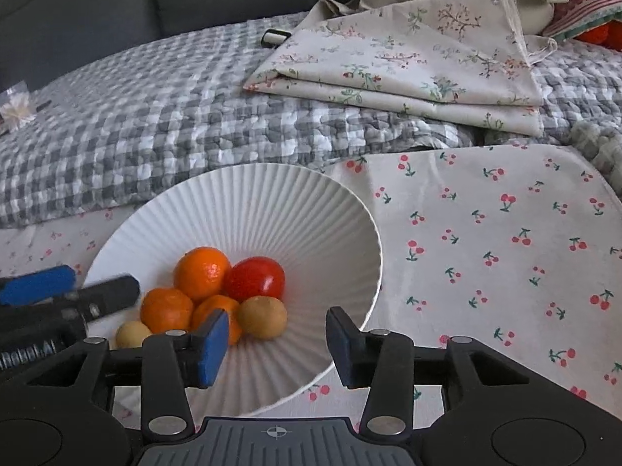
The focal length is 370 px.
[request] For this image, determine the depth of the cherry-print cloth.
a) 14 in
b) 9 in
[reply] b
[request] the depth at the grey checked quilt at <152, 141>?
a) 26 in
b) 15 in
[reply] b
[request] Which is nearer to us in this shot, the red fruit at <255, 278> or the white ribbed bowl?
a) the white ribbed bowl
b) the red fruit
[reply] b
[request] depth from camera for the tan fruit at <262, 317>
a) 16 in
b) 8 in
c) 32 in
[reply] b
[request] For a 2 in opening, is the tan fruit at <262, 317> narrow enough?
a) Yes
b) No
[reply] a
